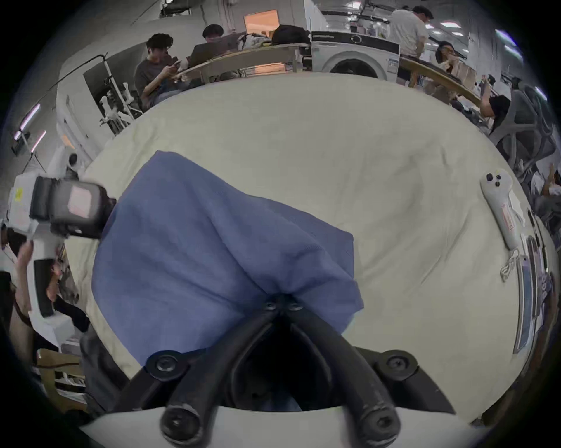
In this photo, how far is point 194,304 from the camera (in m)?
0.16

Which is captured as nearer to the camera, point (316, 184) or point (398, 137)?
point (316, 184)

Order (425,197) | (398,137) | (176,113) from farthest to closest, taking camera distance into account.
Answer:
(176,113) → (398,137) → (425,197)

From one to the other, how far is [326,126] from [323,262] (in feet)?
0.65

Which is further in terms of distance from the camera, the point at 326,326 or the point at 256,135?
the point at 256,135

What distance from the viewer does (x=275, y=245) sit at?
154 mm

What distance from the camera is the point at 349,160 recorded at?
0.17 meters

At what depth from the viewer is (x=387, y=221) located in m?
0.12

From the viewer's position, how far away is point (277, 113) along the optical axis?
10.12 inches

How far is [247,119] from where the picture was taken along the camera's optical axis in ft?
0.84

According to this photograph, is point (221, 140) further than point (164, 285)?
Yes

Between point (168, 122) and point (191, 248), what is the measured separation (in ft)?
1.46

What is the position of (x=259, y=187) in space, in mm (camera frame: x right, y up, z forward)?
(-21, 36, 160)

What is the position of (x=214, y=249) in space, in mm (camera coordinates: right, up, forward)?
(-72, -27, 170)

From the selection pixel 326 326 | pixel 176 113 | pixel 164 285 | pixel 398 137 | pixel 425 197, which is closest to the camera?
pixel 326 326

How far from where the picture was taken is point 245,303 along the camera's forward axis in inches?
6.18

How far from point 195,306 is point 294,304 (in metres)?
0.12

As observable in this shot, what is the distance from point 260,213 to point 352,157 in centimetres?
12.3

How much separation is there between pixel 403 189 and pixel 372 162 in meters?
0.05

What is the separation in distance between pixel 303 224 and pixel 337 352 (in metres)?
0.10

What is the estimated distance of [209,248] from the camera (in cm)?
17.0

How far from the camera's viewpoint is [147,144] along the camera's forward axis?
0.29 metres

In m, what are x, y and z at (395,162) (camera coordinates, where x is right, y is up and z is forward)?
(0.138, 0.074, 0.161)
